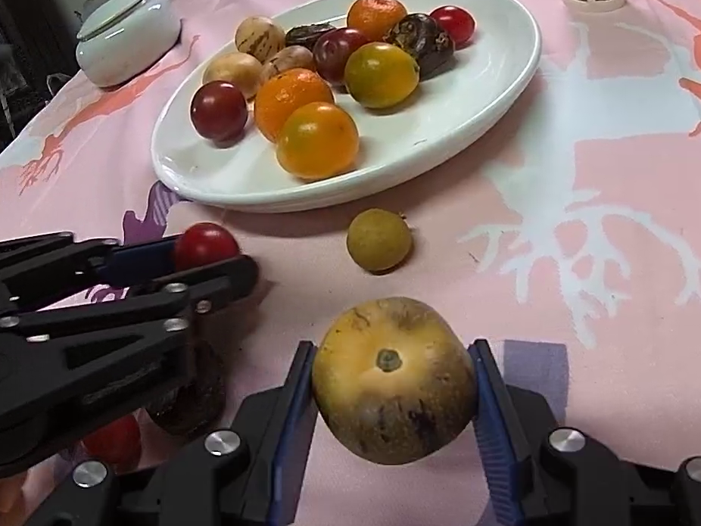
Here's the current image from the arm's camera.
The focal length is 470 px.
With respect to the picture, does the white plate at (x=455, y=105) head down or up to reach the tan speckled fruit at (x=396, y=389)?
down

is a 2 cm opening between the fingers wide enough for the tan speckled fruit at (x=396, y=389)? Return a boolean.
False

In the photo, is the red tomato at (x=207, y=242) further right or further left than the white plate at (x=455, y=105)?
left

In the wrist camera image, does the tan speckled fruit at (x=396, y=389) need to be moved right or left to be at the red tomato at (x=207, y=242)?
left

